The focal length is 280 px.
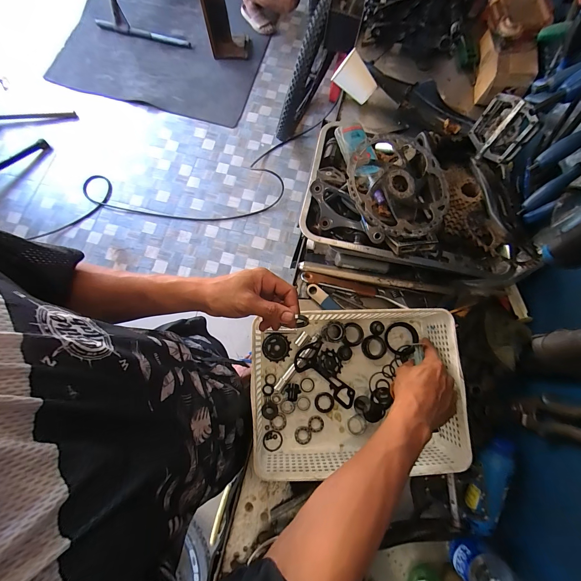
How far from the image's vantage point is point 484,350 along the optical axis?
1.661 feet

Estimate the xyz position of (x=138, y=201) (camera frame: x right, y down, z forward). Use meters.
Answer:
(-0.848, -0.496, 1.558)

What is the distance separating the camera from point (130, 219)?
1524mm

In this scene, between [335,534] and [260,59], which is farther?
[260,59]

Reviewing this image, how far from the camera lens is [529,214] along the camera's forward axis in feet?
1.525

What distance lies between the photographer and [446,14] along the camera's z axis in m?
0.672

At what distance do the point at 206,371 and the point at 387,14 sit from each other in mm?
931

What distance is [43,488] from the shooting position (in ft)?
0.530

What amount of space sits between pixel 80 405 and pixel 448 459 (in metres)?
0.499

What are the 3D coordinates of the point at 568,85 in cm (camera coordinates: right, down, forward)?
(32.0, -23.6, 32.0)

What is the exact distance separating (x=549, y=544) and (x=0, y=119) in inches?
105.37

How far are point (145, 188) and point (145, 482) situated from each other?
1685mm

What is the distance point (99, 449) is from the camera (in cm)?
20.5

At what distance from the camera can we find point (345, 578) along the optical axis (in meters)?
0.254

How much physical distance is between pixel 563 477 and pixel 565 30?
0.714 metres

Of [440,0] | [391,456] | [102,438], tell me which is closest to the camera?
[102,438]

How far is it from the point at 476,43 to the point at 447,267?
0.662 m

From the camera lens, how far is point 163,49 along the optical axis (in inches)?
69.17

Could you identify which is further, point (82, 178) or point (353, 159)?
point (82, 178)

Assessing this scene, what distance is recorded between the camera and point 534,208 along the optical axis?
45.7cm

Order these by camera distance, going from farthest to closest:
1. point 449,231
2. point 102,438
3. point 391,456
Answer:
point 449,231 → point 391,456 → point 102,438

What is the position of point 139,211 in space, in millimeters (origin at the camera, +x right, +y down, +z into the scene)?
(-833, -433, 1534)

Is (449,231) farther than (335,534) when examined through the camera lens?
Yes
